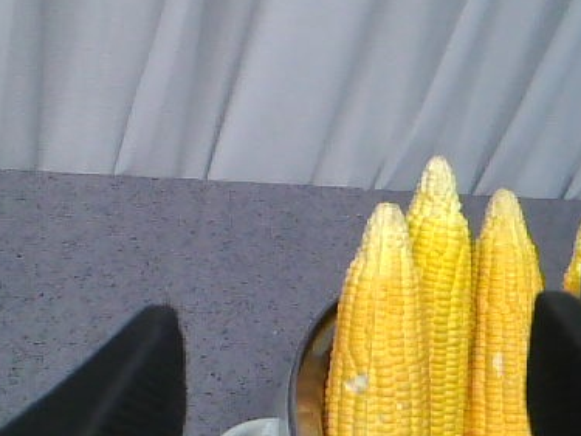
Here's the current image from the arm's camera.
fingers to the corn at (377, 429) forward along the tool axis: 17.0cm
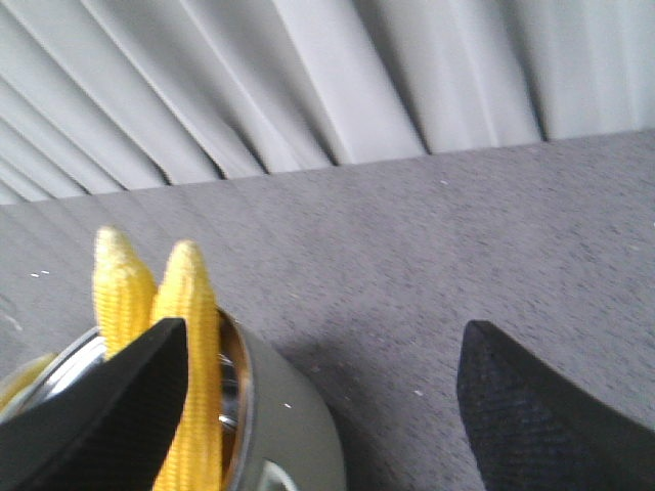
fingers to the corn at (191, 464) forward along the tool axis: 14.1cm
